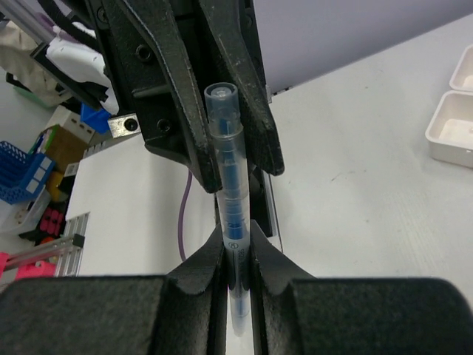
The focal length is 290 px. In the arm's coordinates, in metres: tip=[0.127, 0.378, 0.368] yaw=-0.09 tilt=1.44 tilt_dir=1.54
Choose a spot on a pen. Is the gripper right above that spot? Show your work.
Pen: pixel (230, 192)
Where the gripper would land: (346, 309)
Offset right in the picture ≈ 0.024 m (as if seen from straight overhead; perspective puts the point's pixel left of the landing spot)
Offset up in the picture ≈ -0.019 m (as if seen from straight overhead; perspective puts the point's pixel above the landing spot)
Picture right, in the arm's axes = (cos(yaw), sin(yaw)) = (cos(-0.09), sin(-0.09)) = (0.996, -0.090)
Picture up, in the arm's axes = (-sin(yaw), cos(yaw)) = (0.090, 0.996)
Move = offset right × picture right + offset up × picture up = 0.024 × (0.996, -0.090) + (-0.019) × (0.090, 0.996) = (0.022, -0.021) m
Goal = tip + move = (0.127, 0.378) + (0.022, -0.021) = (0.149, 0.357) m
Length of the move = √(0.022² + (-0.021)²) = 0.030 m
Lined up (within 0.02 m)? 0.030 ≥ 0.02, so no
